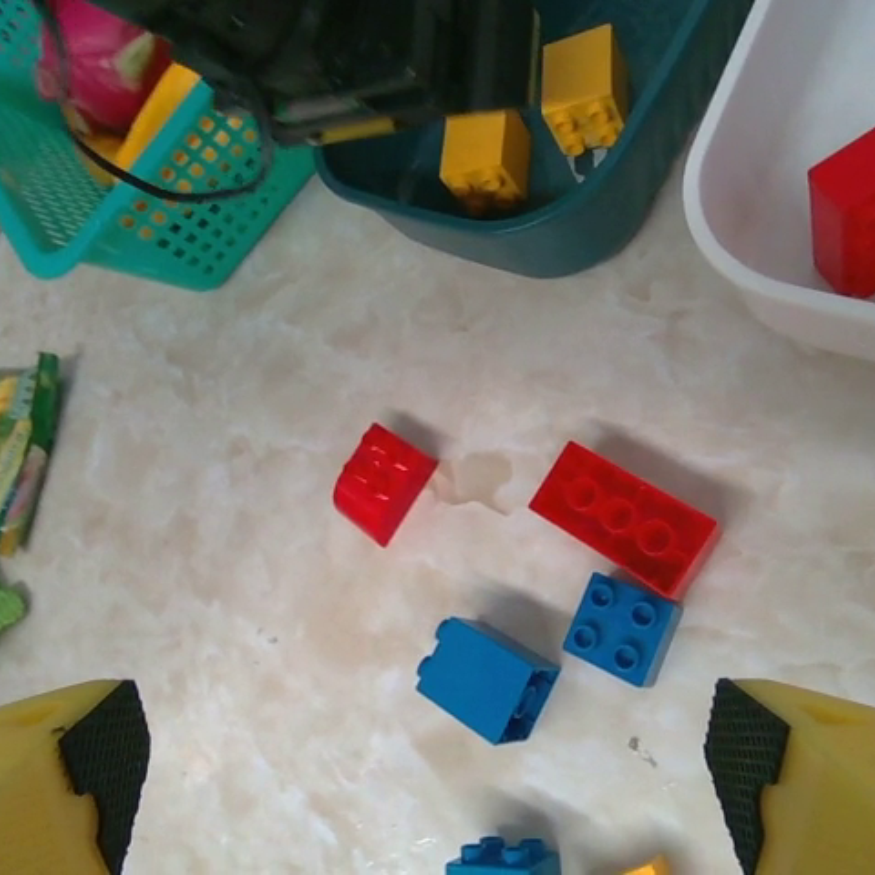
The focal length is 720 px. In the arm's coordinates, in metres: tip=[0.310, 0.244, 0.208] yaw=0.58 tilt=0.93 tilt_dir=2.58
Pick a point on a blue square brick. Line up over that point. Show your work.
Blue square brick: pixel (622, 627)
Going straight down, the gripper lands at: (698, 717)
Gap right in the image ≈ -0.019 m
Gap up in the image ≈ 0.030 m
Image right, in the arm's axes = (cos(yaw), sin(yaw)) = (cos(0.58), sin(0.58)) = (0.836, 0.548)
Image up, in the arm's axes = (-sin(yaw), cos(yaw)) = (-0.548, 0.836)
Move = gap right × image right + gap up × image up = -0.019 × (0.836, 0.548) + 0.030 × (-0.548, 0.836) = (-0.032, 0.015) m
New position = tip + move = (0.310, 0.244) + (-0.032, 0.015) = (0.278, 0.259) m
Length of the move = √((-0.032)² + 0.015²) = 0.035 m
Lined up to begin with (within 0.02 m)? 0.035 ≥ 0.02, so no
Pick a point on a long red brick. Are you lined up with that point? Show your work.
Long red brick: pixel (624, 518)
Going straight down, the gripper lands at: (698, 717)
Gap right in the image ≈ -0.013 m
Gap up in the image ≈ 0.070 m
Image right, in the arm's axes = (cos(yaw), sin(yaw)) = (cos(0.58), sin(0.58)) = (0.836, 0.548)
Image up, in the arm's axes = (-sin(yaw), cos(yaw)) = (-0.548, 0.836)
Move = gap right × image right + gap up × image up = -0.013 × (0.836, 0.548) + 0.070 × (-0.548, 0.836) = (-0.049, 0.051) m
New position = tip + move = (0.310, 0.244) + (-0.049, 0.051) = (0.261, 0.295) m
Length of the move = √((-0.049)² + 0.051²) = 0.071 m
Lined up (within 0.02 m)? 0.071 ≥ 0.02, so no
